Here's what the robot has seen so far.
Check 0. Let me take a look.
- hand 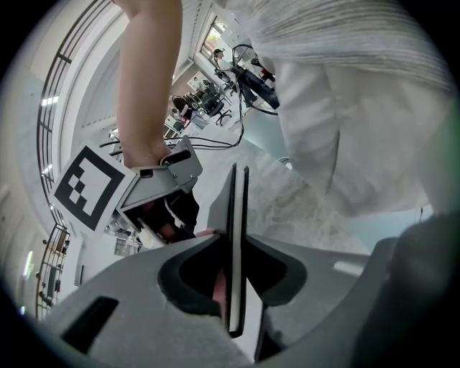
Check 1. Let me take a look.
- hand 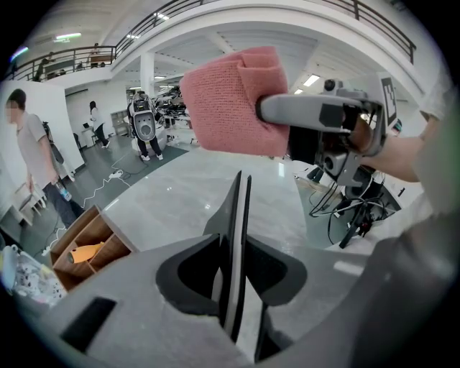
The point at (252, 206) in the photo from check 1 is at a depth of 16 inches.
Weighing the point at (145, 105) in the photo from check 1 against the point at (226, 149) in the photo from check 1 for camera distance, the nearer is the point at (226, 149) in the photo from check 1.
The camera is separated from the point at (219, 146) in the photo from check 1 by 4 inches.
